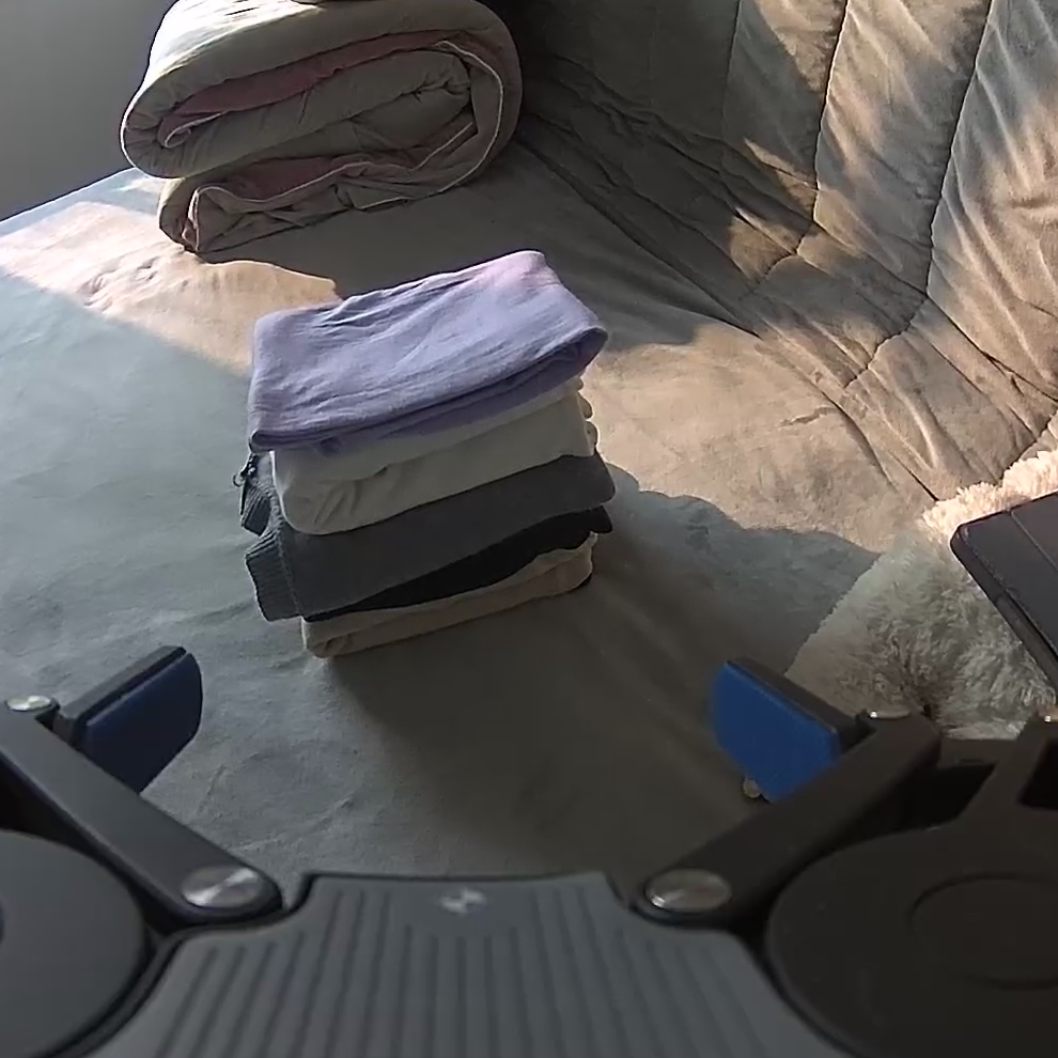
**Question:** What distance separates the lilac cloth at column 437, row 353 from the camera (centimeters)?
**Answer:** approximately 39.9 cm

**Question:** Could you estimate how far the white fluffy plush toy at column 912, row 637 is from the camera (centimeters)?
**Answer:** approximately 34.3 cm

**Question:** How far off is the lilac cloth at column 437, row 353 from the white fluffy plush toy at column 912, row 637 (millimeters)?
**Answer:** approximately 281 mm

